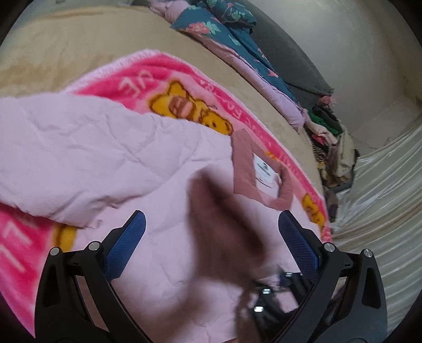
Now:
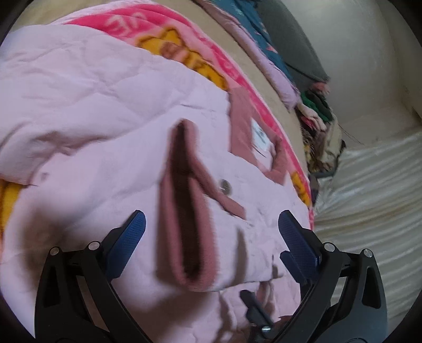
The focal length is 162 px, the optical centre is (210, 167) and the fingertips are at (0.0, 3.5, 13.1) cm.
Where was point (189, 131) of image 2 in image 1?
[200, 182]
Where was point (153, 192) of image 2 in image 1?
[178, 228]
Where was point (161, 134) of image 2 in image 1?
[179, 188]
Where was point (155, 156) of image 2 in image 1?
[177, 204]
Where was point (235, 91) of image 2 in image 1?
[235, 134]
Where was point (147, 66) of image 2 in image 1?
[160, 130]
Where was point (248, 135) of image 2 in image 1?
[250, 173]
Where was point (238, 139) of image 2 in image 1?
[241, 180]
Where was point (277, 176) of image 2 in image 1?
[282, 203]
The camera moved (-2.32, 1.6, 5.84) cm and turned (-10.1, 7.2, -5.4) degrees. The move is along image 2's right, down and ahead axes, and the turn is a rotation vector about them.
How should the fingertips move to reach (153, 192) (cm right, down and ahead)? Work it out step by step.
Same point in image 1: (178, 228)
Lens distortion: small
With the camera's turn undone = (178, 228) rotated by (10.1, -7.2, 5.4) degrees = (154, 195)
Parallax in y = 195 - 192 = 3 px, too small to triangulate
Depth ~ 12.6 cm
Right of the camera ~ -4.6 cm
Down from the camera ~ 2.0 cm
From the fingertips = (right, down, depth) - fingertips = (-4.6, 2.0, 12.6) - (0.0, 3.5, 13.1) = (-4.6, -1.5, -0.5) cm
Between the fingers? maybe
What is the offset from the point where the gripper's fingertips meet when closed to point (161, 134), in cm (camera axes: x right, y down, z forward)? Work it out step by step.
Same point in image 1: (179, 188)
Lens distortion: too large to triangulate
Depth ~ 14.8 cm
Right of the camera ~ -4.7 cm
Down from the camera ~ -3.1 cm
From the fingertips = (right, down, depth) - fingertips = (-4.7, -3.1, 14.8) - (0.0, 3.5, 13.1) = (-4.7, -6.6, 1.7) cm
Between the fingers? no
